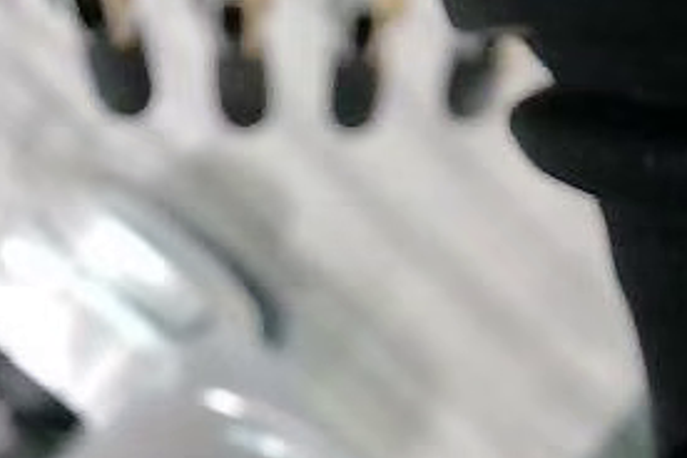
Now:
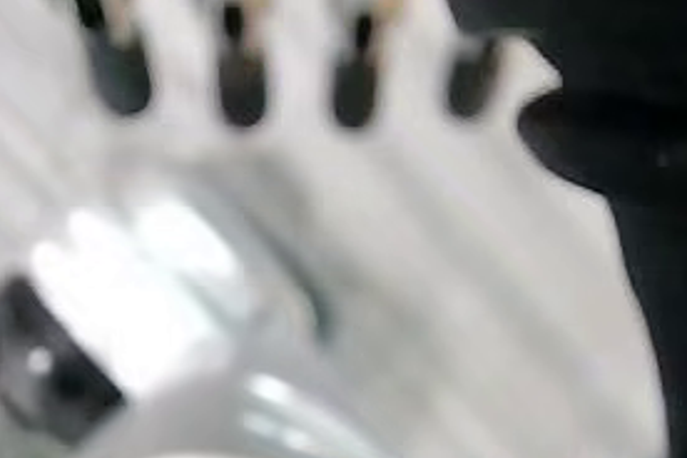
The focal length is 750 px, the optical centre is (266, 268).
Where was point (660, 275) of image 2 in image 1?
on the gripper
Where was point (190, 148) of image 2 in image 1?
[120, 164]
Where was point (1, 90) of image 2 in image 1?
out of view
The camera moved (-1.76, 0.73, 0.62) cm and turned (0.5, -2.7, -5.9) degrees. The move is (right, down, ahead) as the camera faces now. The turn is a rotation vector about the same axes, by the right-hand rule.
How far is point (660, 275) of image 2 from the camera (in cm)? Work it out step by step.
Same point in image 1: it moves with the camera, so can't triangulate
Depth by eye ≈ 9.1 cm
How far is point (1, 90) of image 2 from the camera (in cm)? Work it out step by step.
Same point in image 1: out of view, so can't triangulate
Depth by eye ≈ 55.3 cm
